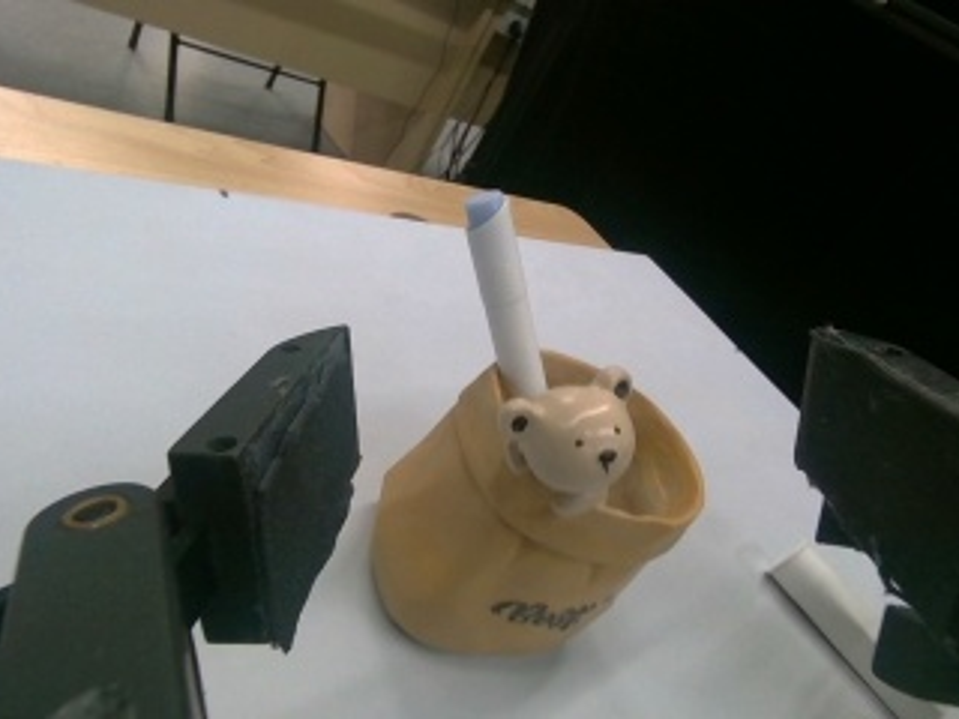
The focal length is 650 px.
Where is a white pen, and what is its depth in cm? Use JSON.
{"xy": [504, 295], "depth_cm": 17.1}
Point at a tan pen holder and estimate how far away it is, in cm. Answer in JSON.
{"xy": [537, 525], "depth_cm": 16.8}
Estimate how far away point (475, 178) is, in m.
1.601
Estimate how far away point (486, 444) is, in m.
0.175
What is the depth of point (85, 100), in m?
1.582
